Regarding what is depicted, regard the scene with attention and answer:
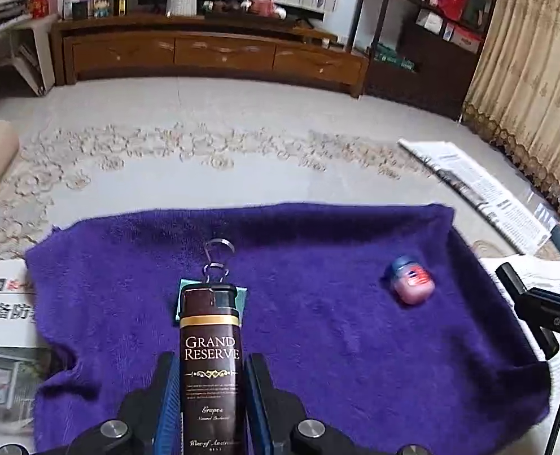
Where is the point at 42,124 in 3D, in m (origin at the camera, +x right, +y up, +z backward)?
(-1.000, 0.495, -1.215)

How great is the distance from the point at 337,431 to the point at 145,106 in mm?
1616

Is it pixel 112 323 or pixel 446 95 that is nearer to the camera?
pixel 112 323

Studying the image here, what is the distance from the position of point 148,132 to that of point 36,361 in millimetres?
306

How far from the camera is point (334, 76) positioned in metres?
2.03

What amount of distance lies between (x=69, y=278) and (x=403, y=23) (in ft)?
9.34

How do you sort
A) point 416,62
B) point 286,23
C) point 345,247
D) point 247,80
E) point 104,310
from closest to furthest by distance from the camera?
1. point 104,310
2. point 345,247
3. point 286,23
4. point 247,80
5. point 416,62

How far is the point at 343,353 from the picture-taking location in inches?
8.52

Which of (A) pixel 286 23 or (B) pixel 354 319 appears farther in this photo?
(A) pixel 286 23

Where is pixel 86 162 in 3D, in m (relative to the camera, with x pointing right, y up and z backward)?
(-0.201, 0.076, -0.325)

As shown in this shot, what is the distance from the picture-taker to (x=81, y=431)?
0.12m

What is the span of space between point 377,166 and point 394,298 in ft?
0.77

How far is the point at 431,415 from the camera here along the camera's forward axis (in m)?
0.20

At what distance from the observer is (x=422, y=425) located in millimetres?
187

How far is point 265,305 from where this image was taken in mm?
231

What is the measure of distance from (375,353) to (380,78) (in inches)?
92.66

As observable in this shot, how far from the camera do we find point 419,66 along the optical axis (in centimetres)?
222.9

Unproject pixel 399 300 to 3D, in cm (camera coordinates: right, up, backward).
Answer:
(9.9, -5.5, -26.6)

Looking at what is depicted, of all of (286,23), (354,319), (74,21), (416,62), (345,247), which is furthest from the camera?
(416,62)

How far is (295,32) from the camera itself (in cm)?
180.0

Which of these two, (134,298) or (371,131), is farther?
(371,131)

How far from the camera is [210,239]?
0.25m

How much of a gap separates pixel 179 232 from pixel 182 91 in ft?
5.35
